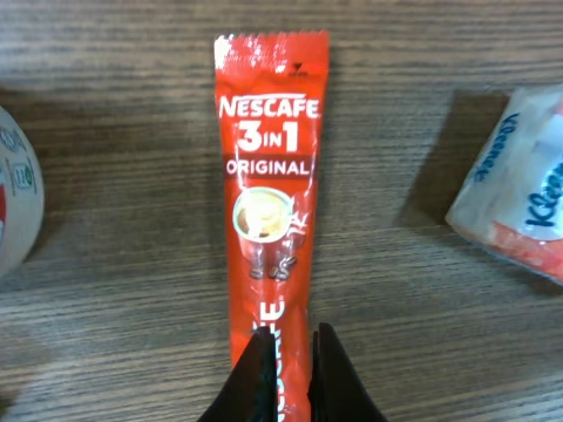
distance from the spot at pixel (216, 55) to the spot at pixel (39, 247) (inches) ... 3.2
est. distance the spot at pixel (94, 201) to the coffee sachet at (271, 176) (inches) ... 2.2
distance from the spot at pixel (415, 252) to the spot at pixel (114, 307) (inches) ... 4.1
